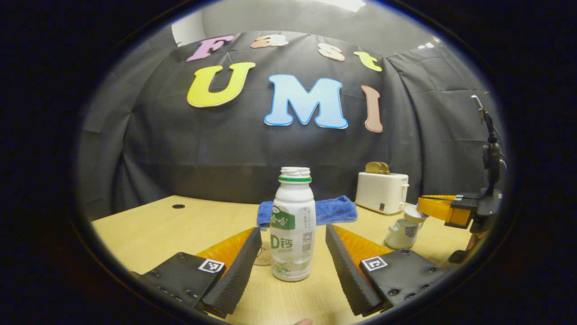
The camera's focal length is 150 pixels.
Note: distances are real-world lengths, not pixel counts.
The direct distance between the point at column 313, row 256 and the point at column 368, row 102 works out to 846 mm.
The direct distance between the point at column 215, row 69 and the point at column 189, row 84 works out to 179 mm.
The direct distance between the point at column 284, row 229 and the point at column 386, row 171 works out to 560 mm.
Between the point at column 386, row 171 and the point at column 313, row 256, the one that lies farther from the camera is the point at column 386, row 171.
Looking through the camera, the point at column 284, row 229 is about 161 mm away.
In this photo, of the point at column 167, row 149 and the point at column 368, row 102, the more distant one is the point at column 368, row 102.
